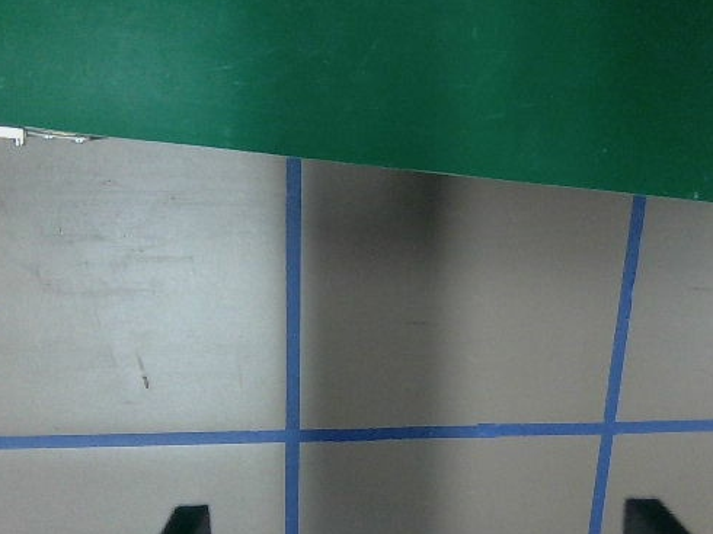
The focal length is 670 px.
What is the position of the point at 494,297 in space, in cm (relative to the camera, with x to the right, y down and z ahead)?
(9.9, 2.2, 48.2)

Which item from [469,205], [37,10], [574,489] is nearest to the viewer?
[37,10]

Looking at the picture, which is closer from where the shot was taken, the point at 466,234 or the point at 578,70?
the point at 578,70

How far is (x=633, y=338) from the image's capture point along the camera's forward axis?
1.638 ft

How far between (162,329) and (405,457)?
0.20 metres

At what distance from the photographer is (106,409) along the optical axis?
1.569 feet

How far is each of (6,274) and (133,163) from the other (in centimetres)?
11.4

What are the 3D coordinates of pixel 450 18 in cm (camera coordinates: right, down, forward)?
(5.1, -13.5, 36.6)

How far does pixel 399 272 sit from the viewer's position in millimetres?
472

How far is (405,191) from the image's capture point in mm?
458

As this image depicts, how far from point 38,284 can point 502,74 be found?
0.33 m

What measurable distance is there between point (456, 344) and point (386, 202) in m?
0.12

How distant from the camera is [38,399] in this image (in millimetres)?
472

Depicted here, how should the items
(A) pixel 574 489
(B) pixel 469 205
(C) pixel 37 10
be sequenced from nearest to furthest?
(C) pixel 37 10, (B) pixel 469 205, (A) pixel 574 489

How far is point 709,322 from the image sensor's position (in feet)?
1.65

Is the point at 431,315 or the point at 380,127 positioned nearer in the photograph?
the point at 380,127

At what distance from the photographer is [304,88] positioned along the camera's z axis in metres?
0.36

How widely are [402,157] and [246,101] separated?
0.09m

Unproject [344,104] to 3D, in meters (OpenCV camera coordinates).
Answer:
(-0.007, -0.089, 0.368)

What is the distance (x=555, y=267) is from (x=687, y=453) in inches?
7.70

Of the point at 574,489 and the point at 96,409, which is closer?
the point at 96,409

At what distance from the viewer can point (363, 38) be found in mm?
362

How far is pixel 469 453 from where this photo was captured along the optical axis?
511 millimetres
